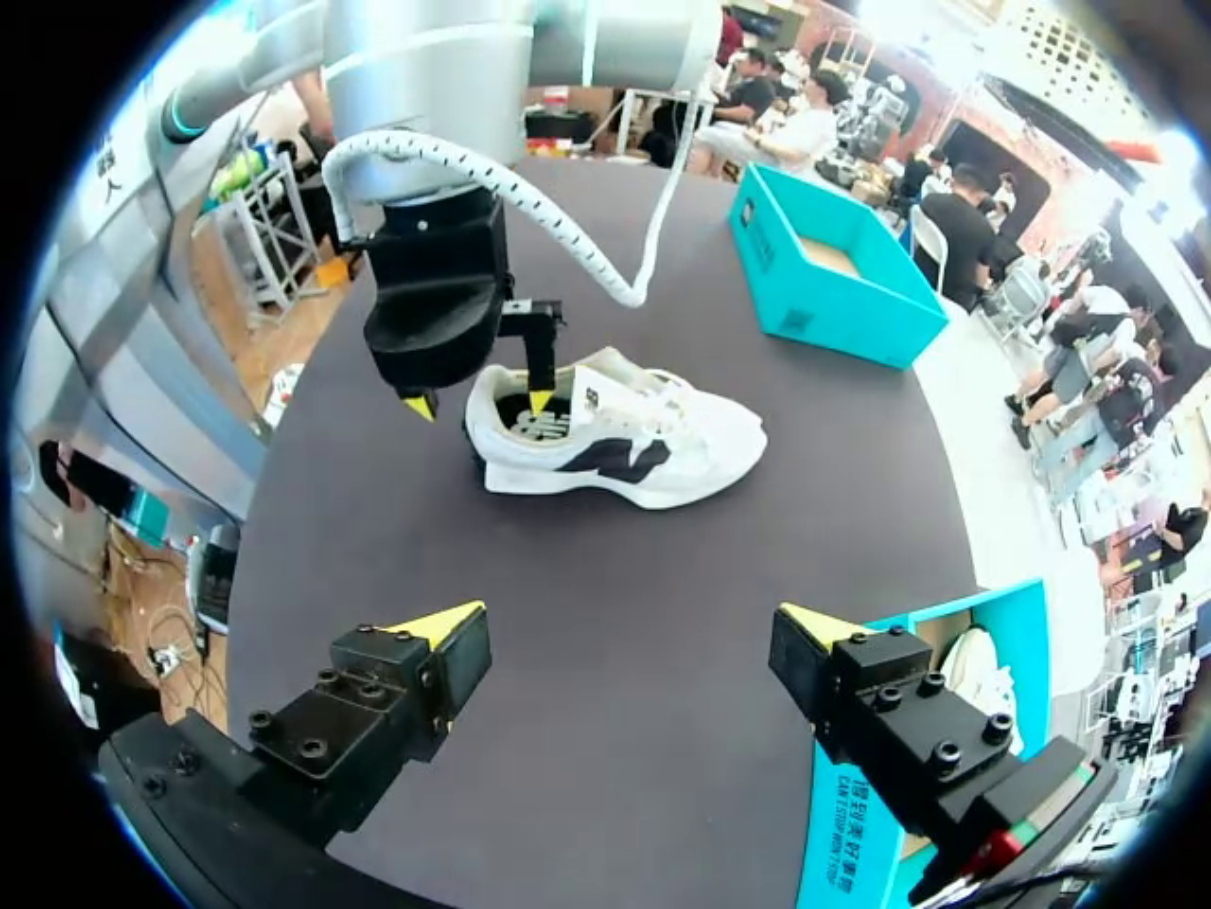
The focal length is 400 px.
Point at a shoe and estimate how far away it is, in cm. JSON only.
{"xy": [625, 427], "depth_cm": 32.1}
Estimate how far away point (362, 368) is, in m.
0.408
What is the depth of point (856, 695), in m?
0.060
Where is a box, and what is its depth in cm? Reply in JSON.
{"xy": [835, 283], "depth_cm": 43.5}
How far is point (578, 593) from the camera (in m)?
0.344
